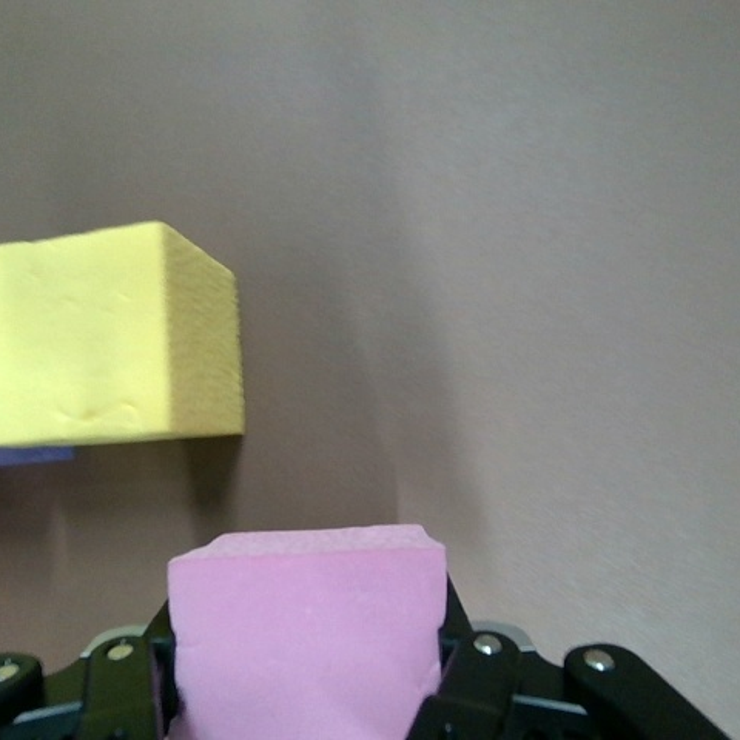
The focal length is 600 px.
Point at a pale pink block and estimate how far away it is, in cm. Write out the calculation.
Position in the image: (304, 631)
Edges: (174, 632), (437, 632)
Size in pixels = 437 - 174 = 263 px
True size: about 5.4 cm
Depth = focal length * true size / size in pixels = 600 * 5.4 / 263 = 12.3 cm
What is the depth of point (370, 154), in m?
0.23
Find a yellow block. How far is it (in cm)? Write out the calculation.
Position in the image: (102, 332)
Edges: (92, 232), (106, 443)
Size in pixels = sqrt((106 - 92)^2 + (443 - 232)^2) = 211 px
True size: about 6.1 cm
Depth = focal length * true size / size in pixels = 600 * 6.1 / 211 = 17.3 cm
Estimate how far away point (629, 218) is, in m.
0.21
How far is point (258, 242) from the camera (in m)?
0.23
